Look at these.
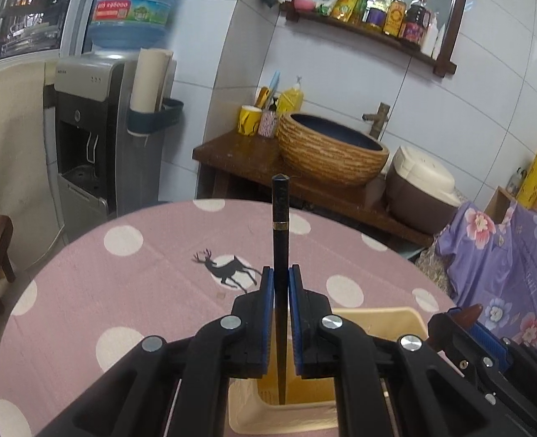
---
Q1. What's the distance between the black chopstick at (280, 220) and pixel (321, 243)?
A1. ~41.9 cm

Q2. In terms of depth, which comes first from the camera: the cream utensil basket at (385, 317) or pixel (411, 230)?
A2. The cream utensil basket at (385, 317)

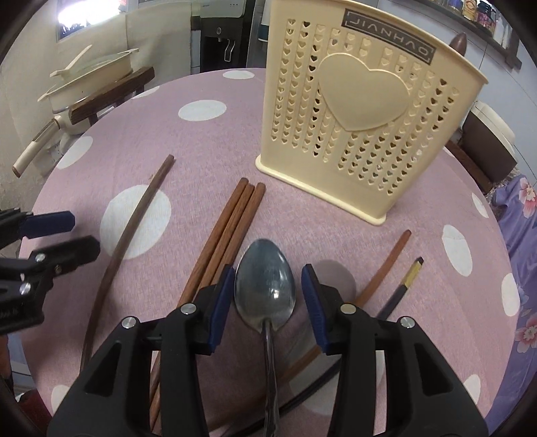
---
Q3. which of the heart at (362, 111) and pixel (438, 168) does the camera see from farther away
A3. Pixel (438, 168)

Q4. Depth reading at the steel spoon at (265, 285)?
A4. ~11.4 cm

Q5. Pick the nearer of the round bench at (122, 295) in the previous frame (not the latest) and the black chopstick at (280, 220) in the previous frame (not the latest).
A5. The black chopstick

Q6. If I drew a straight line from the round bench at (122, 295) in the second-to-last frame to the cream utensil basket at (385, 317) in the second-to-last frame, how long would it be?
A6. ~31.2 cm

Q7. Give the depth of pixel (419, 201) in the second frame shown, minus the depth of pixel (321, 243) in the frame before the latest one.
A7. -30.5 cm

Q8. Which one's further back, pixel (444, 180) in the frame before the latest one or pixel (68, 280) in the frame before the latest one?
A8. Pixel (444, 180) in the frame before the latest one

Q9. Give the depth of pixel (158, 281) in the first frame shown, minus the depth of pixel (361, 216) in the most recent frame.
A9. 16.3 cm

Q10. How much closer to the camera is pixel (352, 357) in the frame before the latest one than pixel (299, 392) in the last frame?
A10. 2.6 cm

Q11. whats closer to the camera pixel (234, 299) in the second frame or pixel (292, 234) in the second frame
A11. Pixel (234, 299) in the second frame

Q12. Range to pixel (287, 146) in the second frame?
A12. ~15.9 cm

